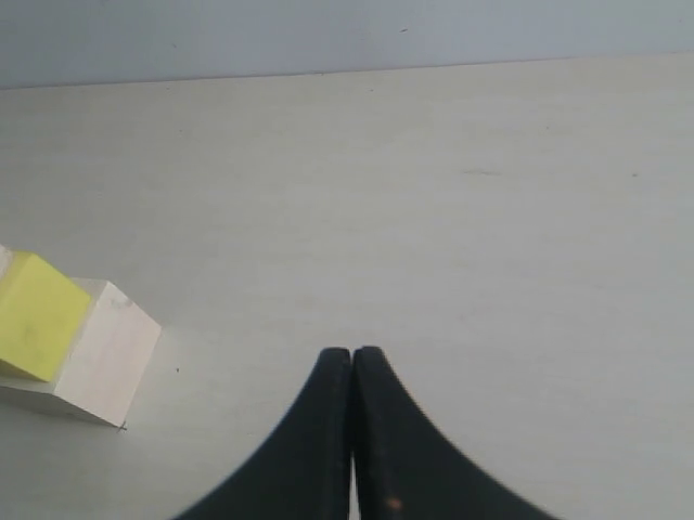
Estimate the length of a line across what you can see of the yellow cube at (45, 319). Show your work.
Real size ≈ 7.2 cm
Edge pixels: (45, 262), (45, 380)
Size in the image = 380 - 262 = 118 px
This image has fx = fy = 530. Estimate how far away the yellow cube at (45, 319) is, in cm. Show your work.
Distance = focal length · real size / size in the image = 530 · 7.2 / 118 = 32.3 cm
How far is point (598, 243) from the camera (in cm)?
40.6
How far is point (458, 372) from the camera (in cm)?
37.2
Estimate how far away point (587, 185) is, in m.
0.436
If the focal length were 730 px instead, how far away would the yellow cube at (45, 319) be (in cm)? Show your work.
Distance = focal length · real size / size in the image = 730 · 7.2 / 118 = 44.5 cm
